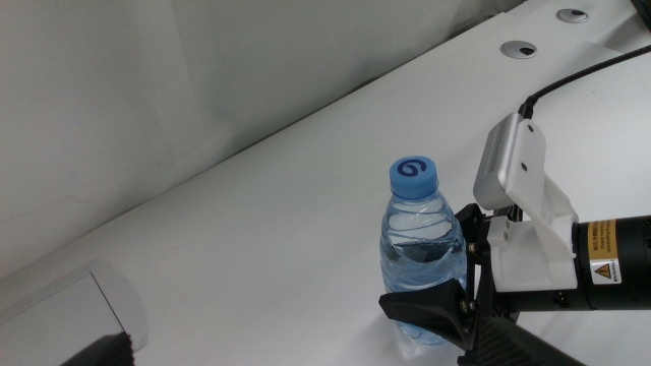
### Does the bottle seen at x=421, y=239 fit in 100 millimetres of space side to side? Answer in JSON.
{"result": true}

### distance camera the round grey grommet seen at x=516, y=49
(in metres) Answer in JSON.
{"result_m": 0.710}

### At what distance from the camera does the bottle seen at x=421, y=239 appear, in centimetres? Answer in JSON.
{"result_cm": 30.3}

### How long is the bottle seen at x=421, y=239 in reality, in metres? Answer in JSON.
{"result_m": 0.093}

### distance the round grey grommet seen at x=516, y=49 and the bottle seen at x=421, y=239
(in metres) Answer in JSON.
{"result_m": 0.525}

